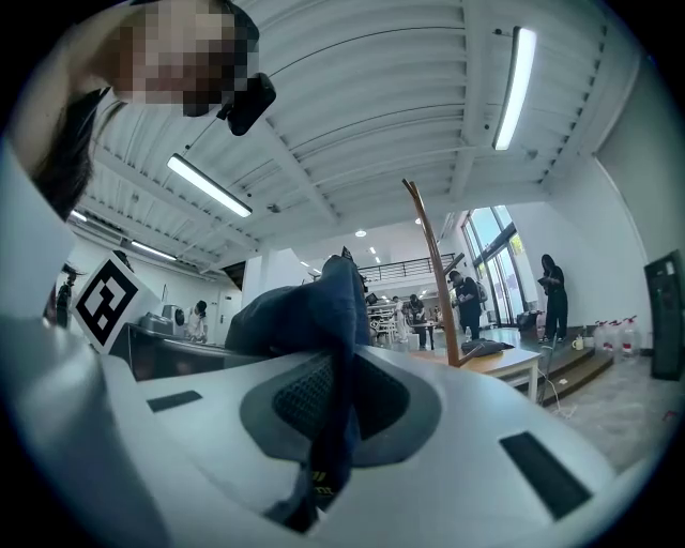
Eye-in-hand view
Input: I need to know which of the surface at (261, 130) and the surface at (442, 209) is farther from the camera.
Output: the surface at (442, 209)
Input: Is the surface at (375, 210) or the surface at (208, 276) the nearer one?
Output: the surface at (375, 210)
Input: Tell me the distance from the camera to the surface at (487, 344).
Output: 1.09 metres
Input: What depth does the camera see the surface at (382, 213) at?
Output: 2.47 metres
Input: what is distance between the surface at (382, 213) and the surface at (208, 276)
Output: 5.61 metres
